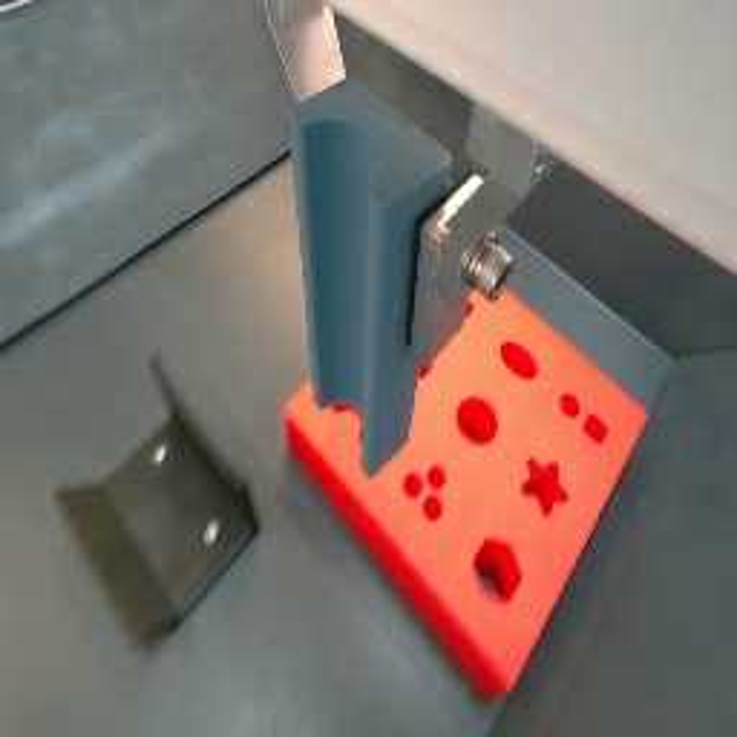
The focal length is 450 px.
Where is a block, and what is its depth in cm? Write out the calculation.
Position in the image: (519, 447)
Edge pixels: (377, 560), (608, 380)
Apparent size = √((608 − 377)² + (560 − 380)²) = 293 px
Physical size ≈ 24.5 cm
Distance from the camera = focal length × physical size ÷ apparent size = 450 × 24.5 ÷ 293 = 37.6 cm
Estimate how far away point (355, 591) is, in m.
0.36
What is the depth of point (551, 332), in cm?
43.3
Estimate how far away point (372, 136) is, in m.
0.11
